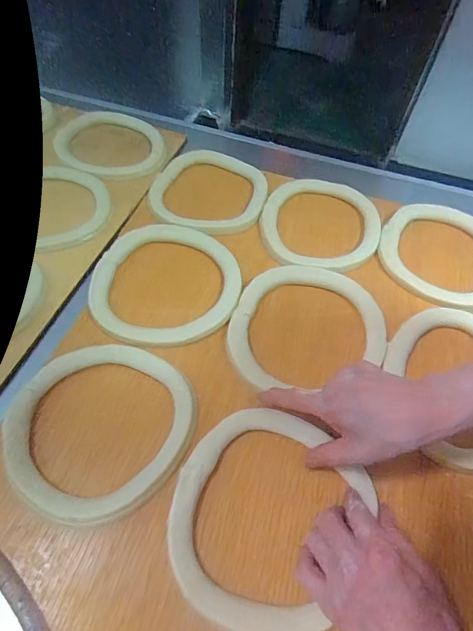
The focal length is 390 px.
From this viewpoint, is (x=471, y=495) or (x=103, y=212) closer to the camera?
(x=471, y=495)

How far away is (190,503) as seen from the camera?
337 mm

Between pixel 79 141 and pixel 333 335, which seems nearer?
pixel 333 335

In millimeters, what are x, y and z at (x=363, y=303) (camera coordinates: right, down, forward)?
(154, -15, 476)

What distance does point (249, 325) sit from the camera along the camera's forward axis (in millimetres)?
450

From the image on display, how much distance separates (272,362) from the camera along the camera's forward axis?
1.400 feet

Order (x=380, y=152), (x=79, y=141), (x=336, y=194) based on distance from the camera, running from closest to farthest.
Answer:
(x=336, y=194), (x=79, y=141), (x=380, y=152)

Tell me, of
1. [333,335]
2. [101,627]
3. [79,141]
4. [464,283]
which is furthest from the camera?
[79,141]

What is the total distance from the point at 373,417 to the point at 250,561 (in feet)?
0.52

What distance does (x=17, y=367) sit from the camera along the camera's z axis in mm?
430

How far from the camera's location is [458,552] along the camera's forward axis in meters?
0.34

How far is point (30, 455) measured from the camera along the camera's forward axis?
1.205 ft

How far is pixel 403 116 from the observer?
6.032 feet

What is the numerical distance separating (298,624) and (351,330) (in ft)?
0.94

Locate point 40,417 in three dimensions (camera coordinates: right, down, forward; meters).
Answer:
(-0.194, 0.101, 0.387)

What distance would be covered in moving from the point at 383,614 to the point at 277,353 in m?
0.24

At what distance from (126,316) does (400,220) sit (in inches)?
15.98

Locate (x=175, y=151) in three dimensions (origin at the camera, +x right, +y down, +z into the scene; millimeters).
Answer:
(-99, -265, 633)

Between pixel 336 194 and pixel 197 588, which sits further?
pixel 336 194

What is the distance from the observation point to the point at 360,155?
203.7 centimetres

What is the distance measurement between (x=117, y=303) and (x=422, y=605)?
1.296 ft

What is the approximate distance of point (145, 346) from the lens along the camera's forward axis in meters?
0.44

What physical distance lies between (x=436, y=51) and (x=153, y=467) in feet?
6.44
